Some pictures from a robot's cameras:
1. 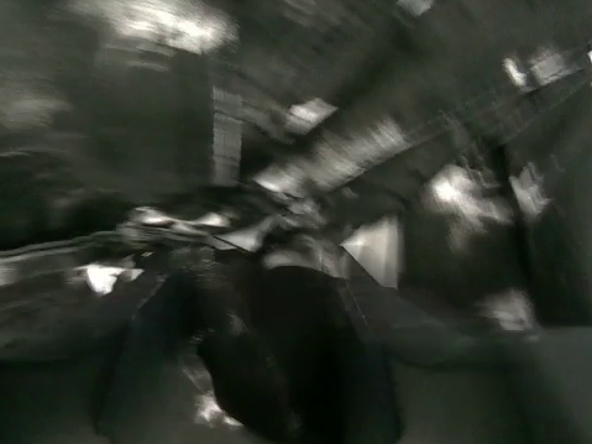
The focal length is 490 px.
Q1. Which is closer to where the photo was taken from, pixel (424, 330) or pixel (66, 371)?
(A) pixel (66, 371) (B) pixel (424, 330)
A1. (A)

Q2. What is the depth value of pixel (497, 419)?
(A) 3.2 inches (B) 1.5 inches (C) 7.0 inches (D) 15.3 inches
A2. (B)

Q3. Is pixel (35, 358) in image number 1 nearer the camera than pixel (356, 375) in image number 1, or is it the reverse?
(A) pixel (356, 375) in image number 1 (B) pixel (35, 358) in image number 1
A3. (B)

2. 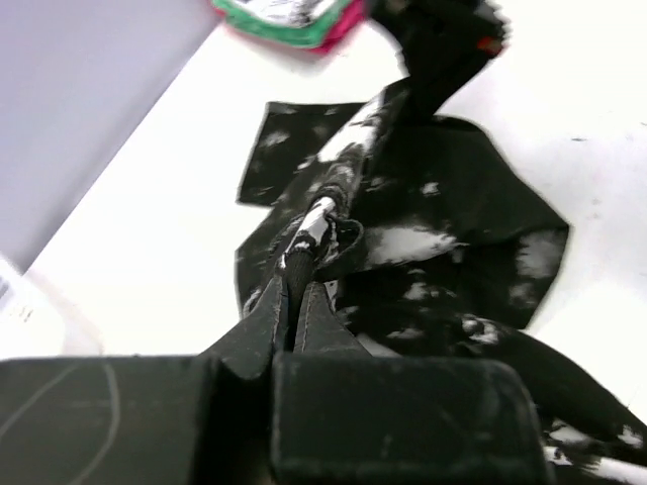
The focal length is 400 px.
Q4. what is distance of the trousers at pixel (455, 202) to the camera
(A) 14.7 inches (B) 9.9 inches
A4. (A)

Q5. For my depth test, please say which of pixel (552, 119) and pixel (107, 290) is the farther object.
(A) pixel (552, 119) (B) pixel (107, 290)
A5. (B)

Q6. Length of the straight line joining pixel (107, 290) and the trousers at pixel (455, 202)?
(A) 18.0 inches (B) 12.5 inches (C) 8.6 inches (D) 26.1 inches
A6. (A)

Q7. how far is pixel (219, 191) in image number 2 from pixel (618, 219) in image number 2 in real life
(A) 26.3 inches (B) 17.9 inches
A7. (B)

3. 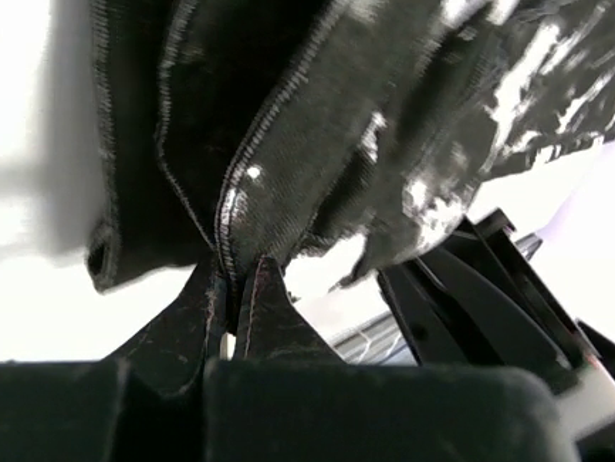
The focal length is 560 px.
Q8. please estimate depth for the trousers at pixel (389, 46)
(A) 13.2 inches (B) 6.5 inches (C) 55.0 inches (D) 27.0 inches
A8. (B)

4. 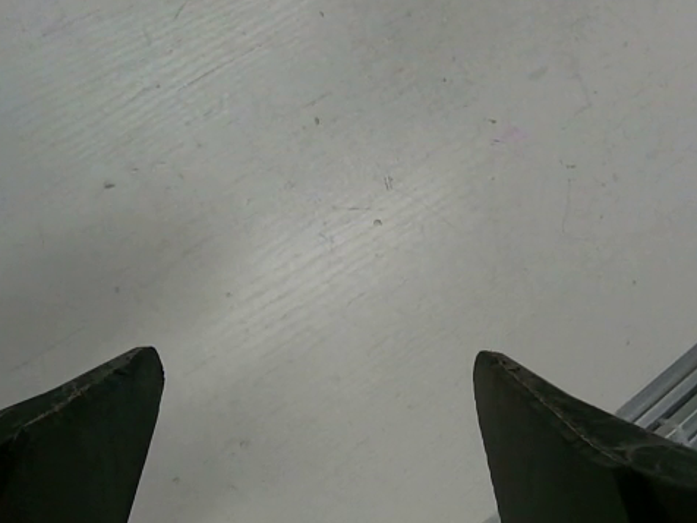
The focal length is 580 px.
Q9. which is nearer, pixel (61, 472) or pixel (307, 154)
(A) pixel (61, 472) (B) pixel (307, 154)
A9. (A)

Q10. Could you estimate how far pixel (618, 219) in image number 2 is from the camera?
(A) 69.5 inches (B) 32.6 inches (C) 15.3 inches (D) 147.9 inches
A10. (C)

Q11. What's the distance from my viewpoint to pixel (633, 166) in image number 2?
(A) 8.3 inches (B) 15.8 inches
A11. (B)

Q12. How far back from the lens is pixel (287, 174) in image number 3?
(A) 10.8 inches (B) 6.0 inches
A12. (B)

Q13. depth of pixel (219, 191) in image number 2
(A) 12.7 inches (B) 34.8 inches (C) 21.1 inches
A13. (C)

